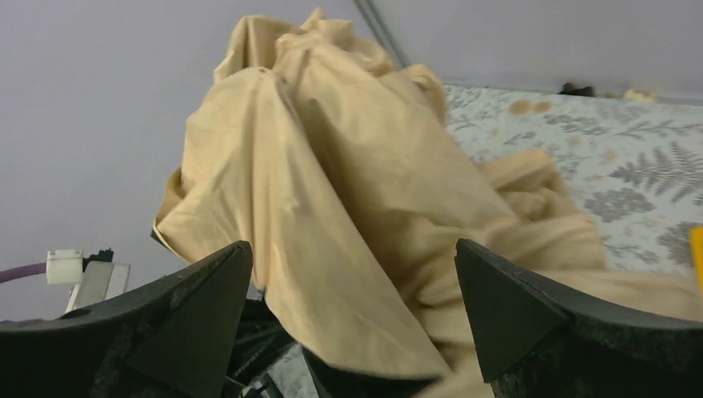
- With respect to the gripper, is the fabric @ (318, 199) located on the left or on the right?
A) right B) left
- B
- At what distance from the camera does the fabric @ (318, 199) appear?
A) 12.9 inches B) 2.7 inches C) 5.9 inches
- C
